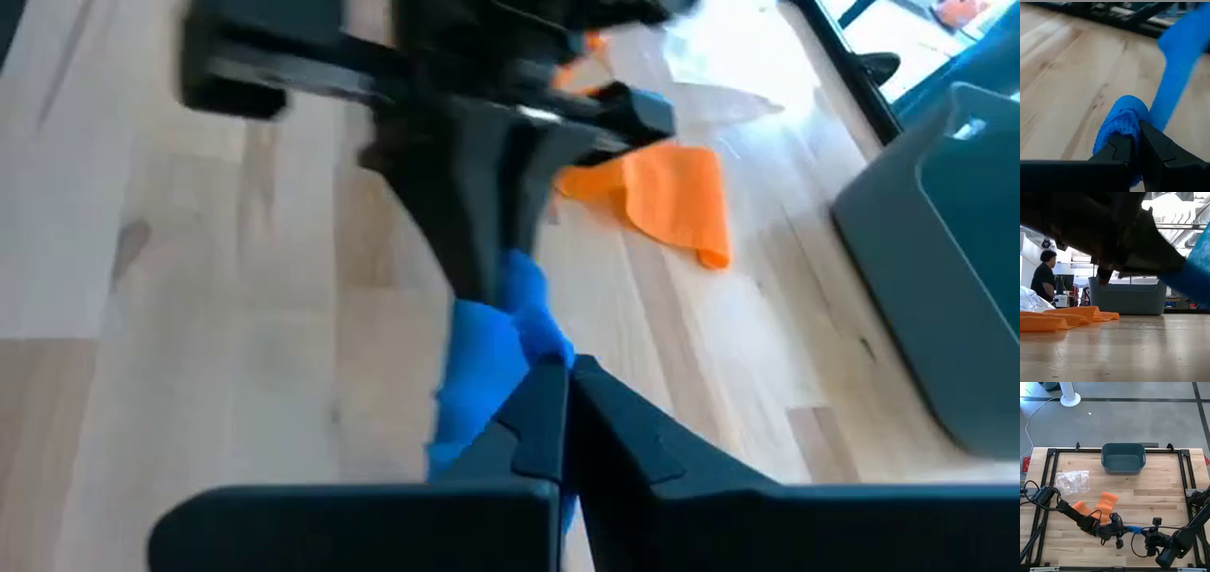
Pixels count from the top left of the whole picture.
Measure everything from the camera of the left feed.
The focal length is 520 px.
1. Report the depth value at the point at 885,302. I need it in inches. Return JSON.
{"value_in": 15.9}
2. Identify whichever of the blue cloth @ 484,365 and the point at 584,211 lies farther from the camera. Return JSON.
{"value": "point at 584,211"}
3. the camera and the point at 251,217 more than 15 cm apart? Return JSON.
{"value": true}
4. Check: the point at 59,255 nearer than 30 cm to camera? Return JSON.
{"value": true}
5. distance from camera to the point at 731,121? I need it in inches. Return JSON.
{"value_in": 18.1}
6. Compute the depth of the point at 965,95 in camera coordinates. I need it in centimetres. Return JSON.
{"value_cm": 39.0}
